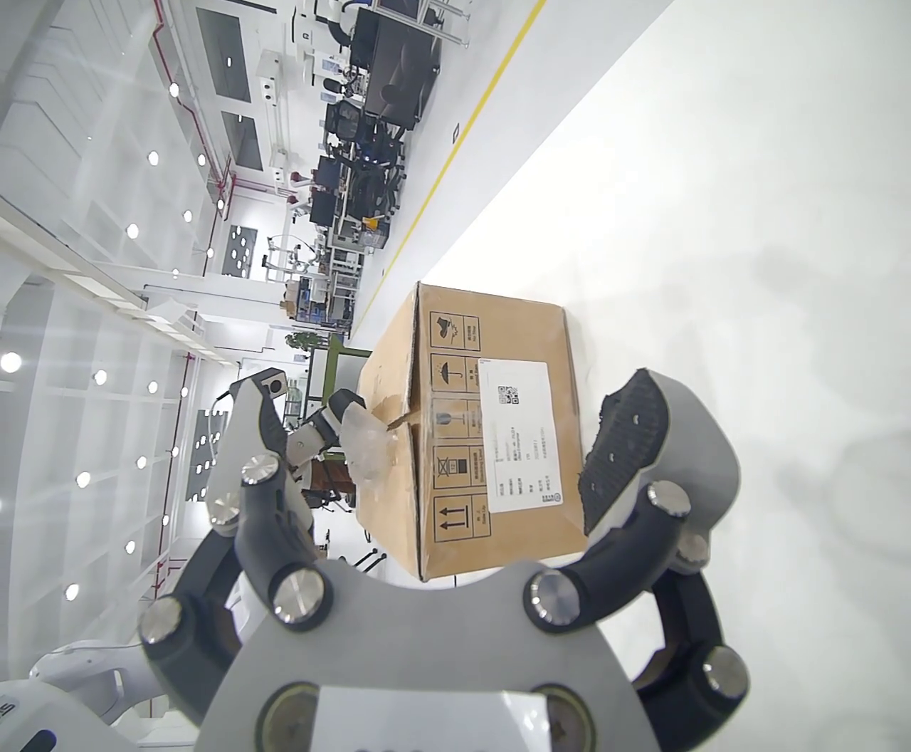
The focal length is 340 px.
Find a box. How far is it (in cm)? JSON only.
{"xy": [497, 436], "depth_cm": 29.2}
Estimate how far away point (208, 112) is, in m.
5.443
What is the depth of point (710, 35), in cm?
22.5
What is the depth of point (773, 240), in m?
0.187
